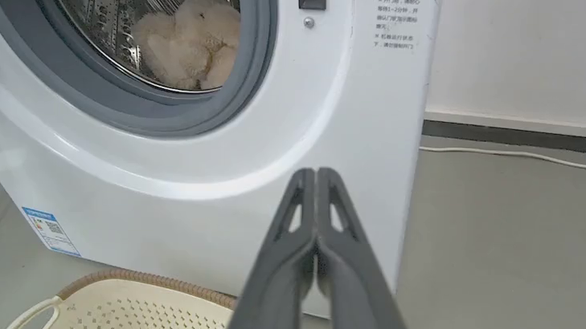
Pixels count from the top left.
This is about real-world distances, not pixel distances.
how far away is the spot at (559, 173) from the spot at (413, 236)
372 mm.
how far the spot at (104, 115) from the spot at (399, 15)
367 mm.
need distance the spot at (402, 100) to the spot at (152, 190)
344 mm.
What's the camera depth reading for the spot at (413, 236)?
720 mm.
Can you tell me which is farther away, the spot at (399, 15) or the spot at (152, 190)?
The spot at (152, 190).
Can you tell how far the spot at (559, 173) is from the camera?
809 mm.
